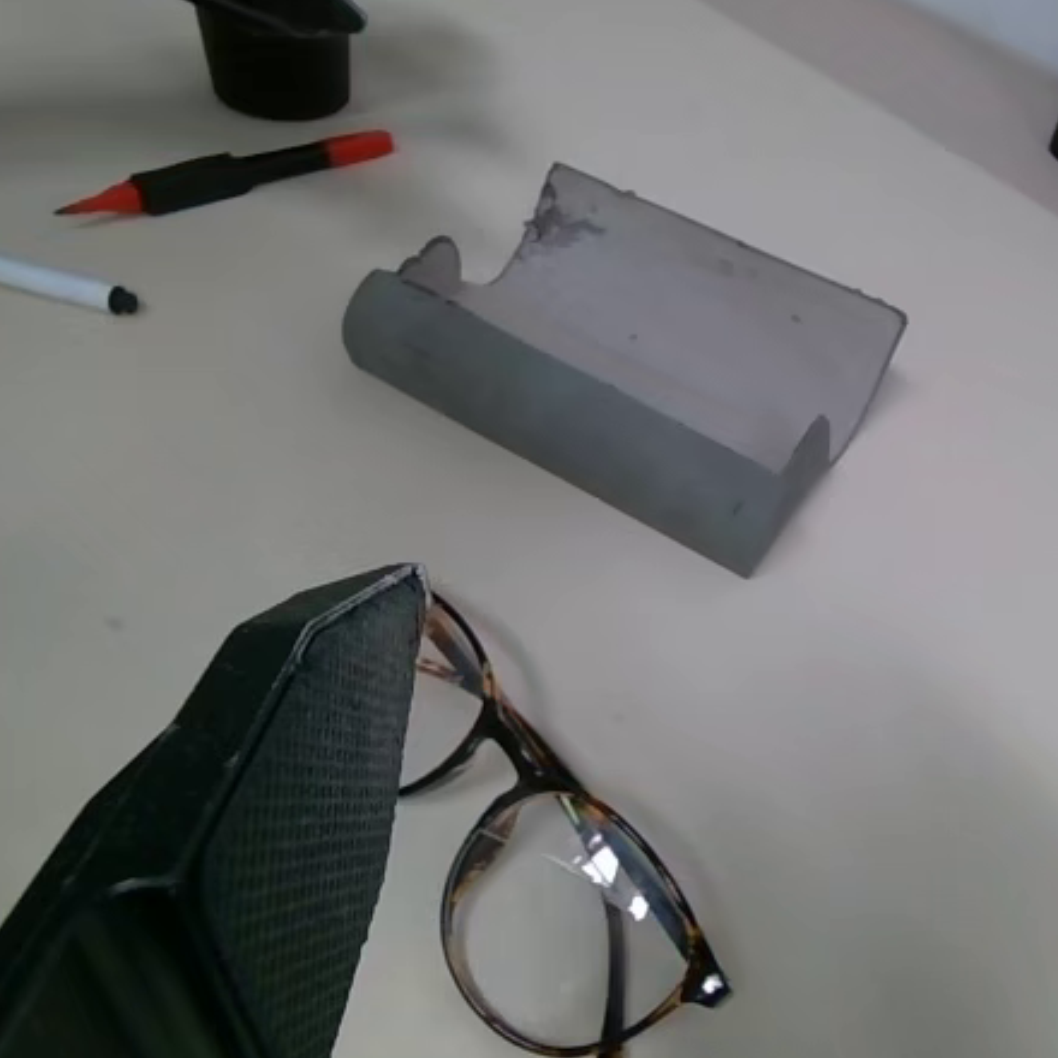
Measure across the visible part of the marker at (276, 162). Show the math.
Actual size ≈ 12.8 cm
Endpoints: (74, 213), (389, 135)
Size in pixels = sqrt((389 - 74)^2 + (213 - 135)^2) = 325 px
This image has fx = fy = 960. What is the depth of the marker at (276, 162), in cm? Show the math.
Distance = focal length * actual size / size in pixels = 960 * 12.8 / 325 = 37.8 cm
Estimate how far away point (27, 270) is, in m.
0.307
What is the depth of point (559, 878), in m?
0.205
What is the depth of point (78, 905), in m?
0.054
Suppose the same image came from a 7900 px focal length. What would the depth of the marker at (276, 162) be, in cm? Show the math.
Distance = focal length * actual size / size in pixels = 7900 * 12.8 / 325 = 311.1 cm
